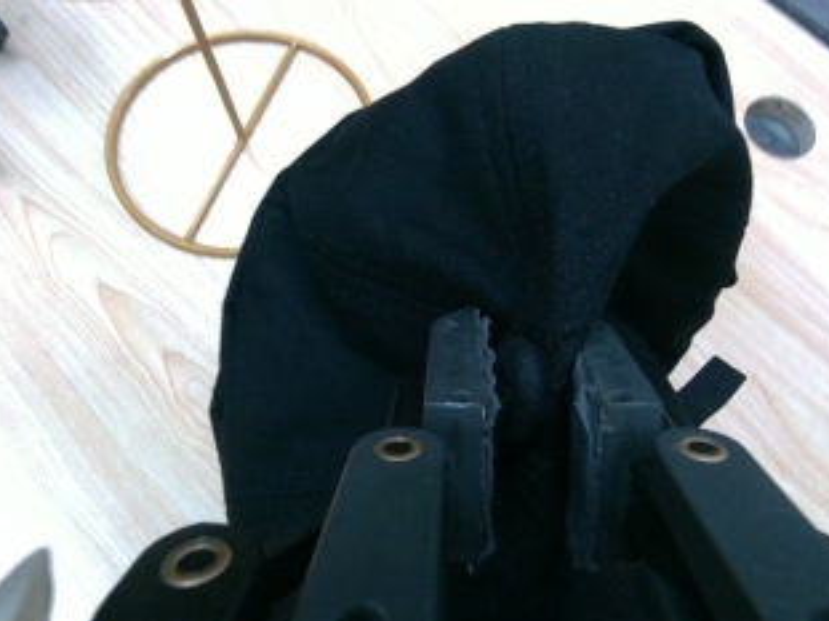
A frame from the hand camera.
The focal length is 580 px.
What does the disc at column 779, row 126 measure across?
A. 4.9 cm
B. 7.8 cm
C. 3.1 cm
A
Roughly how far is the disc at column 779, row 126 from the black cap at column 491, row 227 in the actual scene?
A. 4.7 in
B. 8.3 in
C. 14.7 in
C
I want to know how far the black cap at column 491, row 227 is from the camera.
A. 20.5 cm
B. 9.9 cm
B
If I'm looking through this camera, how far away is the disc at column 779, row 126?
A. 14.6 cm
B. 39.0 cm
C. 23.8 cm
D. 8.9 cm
B
